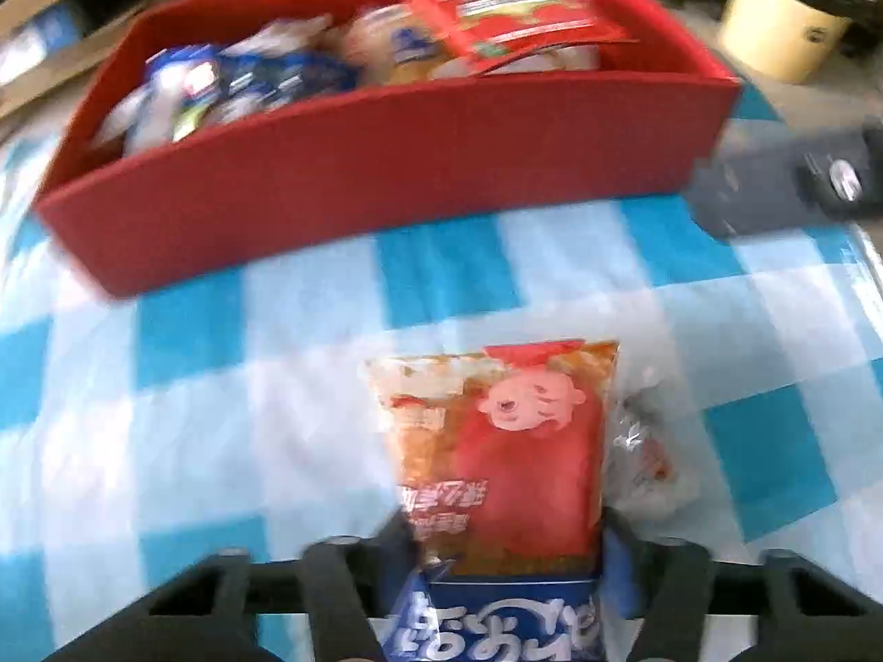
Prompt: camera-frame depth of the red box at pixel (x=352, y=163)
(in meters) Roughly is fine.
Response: 0.16 meters

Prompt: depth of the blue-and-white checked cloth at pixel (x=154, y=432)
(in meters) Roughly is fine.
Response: 0.15 meters

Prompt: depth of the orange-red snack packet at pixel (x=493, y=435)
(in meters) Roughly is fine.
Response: 0.12 meters

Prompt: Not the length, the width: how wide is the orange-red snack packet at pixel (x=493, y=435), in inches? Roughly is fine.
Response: 2 inches

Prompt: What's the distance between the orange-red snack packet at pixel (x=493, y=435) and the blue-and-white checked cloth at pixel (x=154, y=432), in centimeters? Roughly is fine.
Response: 12 centimeters

